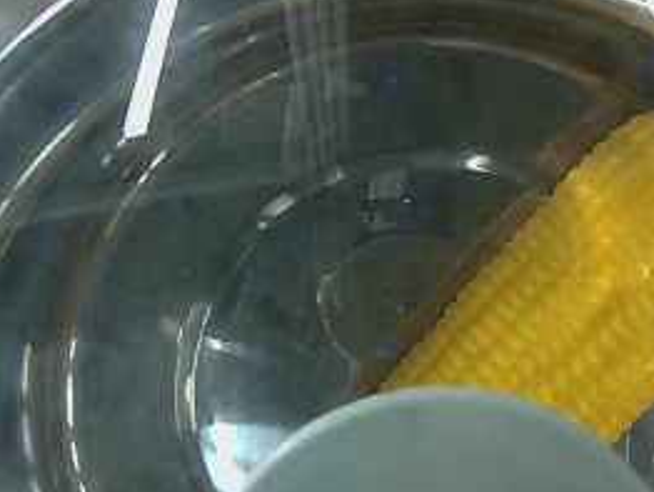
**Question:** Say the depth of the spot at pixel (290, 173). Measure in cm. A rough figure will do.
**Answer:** Around 27 cm.

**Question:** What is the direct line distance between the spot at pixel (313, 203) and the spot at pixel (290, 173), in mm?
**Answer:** It comes to 11 mm.

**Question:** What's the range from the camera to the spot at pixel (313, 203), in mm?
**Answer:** 277 mm from the camera.

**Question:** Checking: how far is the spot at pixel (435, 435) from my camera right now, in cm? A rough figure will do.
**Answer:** It's roughly 16 cm from the lens.

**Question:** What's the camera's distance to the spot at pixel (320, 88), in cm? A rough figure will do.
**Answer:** The camera is 25 cm from the spot at pixel (320, 88).

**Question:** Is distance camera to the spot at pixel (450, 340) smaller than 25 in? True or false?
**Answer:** True

